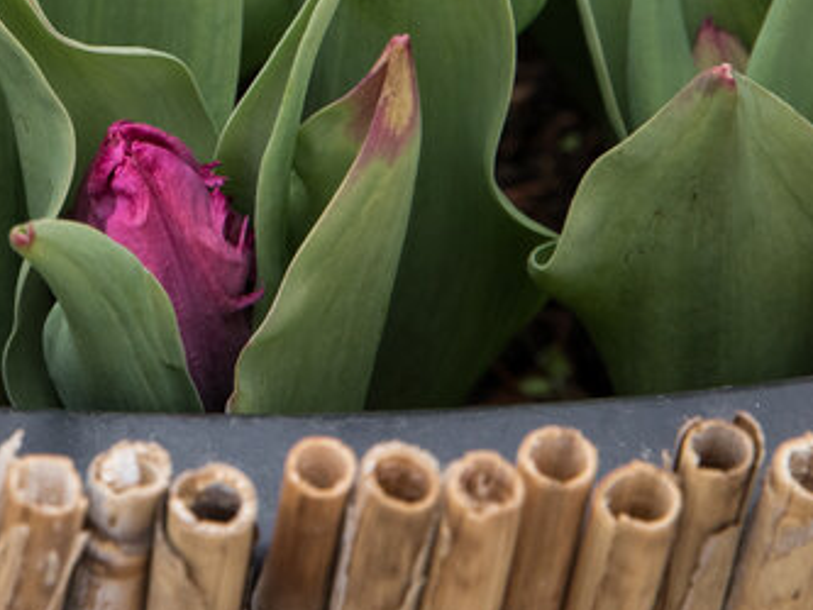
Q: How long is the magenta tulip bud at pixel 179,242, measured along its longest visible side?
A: 4.5 cm
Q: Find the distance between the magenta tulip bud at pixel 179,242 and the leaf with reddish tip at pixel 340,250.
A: 2.9 cm
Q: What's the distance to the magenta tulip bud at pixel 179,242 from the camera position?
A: 57.0 cm
